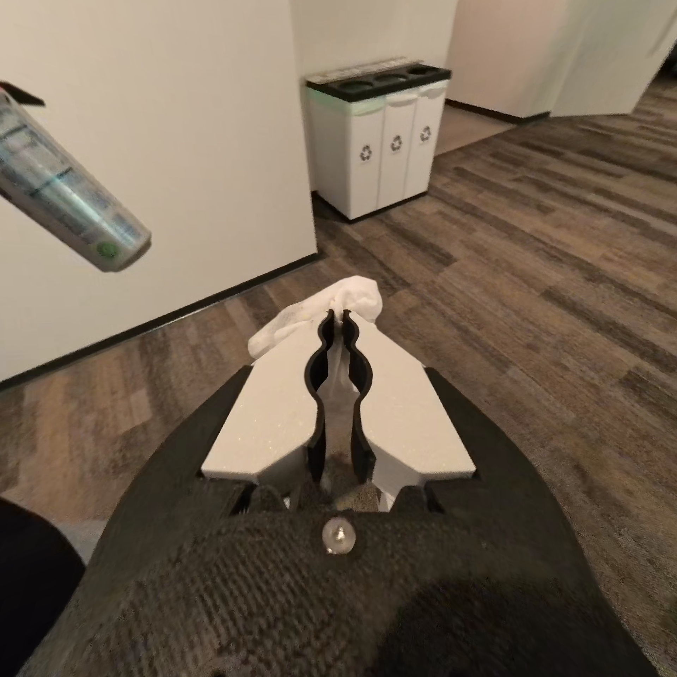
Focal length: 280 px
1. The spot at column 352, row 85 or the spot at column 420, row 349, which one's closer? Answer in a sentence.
It's the spot at column 420, row 349.
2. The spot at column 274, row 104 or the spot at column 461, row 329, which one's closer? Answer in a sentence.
It's the spot at column 274, row 104.
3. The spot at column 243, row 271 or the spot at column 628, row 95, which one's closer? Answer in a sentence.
It's the spot at column 243, row 271.
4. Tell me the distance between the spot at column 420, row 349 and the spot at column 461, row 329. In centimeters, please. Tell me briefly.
About 27 centimetres apart.
